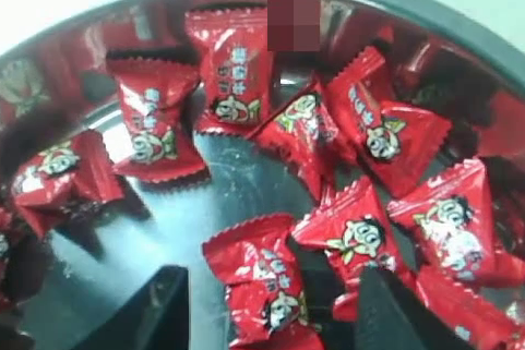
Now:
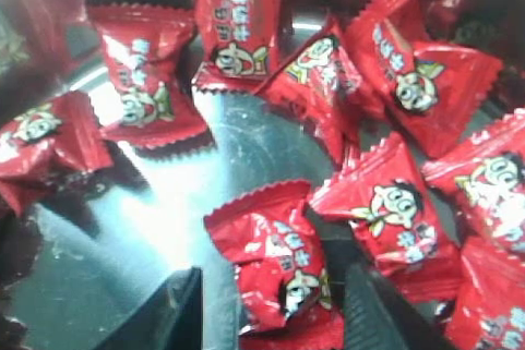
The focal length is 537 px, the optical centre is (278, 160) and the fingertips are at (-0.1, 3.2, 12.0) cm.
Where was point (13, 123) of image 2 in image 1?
[38, 158]
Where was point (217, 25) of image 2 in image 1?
[219, 80]
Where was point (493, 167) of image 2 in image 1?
[444, 208]
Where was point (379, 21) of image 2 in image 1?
[354, 82]
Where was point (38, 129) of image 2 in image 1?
[61, 164]
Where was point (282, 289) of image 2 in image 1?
[267, 307]
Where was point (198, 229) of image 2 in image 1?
[195, 254]
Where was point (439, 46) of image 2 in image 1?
[401, 106]
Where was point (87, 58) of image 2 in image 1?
[101, 101]
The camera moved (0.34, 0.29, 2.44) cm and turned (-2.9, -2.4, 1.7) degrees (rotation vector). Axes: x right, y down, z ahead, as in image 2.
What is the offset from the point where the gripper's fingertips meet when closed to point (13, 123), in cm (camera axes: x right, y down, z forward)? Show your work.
Match in image 1: (38, 158)
Lens distortion: small
With the camera's turn undone = (38, 158) rotated by (2.9, 2.4, -1.7) degrees = (64, 138)
Parallax in x = 64 - 13 = 51 px
Pixels from centre = 64 - 278 = -214 px
Depth = (focal length × move right - pixels from centre × move ahead) / parallax = (537 × 0.34 - (-214) × 2.44) / 51 = (182.58 - (-522.16)) / 51 = 704.74 / 51 = 13.8 cm
Right of the camera = (x - centre x) × depth / focal length = (13 - 278) × 13.8 / 537 = -6.8 cm
Down from the camera = (y - centre y) × depth / focal length = (123 - 160) × 13.8 / 537 = -1.0 cm
From the fingertips = (right, down, depth) - fingertips = (-6.8, -1.0, 13.8) - (-0.1, 3.2, 12.0) = (-6.7, -4.2, 1.8) cm
If I closed now, would that point be between the fingertips? no
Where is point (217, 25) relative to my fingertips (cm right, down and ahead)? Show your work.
Match in image 1: (219, 80)
Lens distortion: small
With the camera's turn undone = (219, 80) rotated by (2.9, 2.4, -1.7) degrees = (238, 54)
Parallax in y = 54 - 25 = 29 px
Pixels from centre = 54 - 160 = -106 px
Depth = (focal length × move down - pixels from centre × move ahead) / parallax = (537 × 0.29 - (-106) × 2.44) / 29 = (155.73 - (-258.64)) / 29 = 414.37 / 29 = 14.3 cm
Right of the camera = (x - centre x) × depth / focal length = (217 - 278) × 14.3 / 537 = -1.6 cm
Down from the camera = (y - centre y) × depth / focal length = (25 - 160) × 14.3 / 537 = -3.6 cm
From the fingertips = (right, down, depth) - fingertips = (-1.6, -3.6, 14.3) - (-0.1, 3.2, 12.0) = (-1.5, -6.8, 2.3) cm
If I closed now, would that point be between the fingertips? no
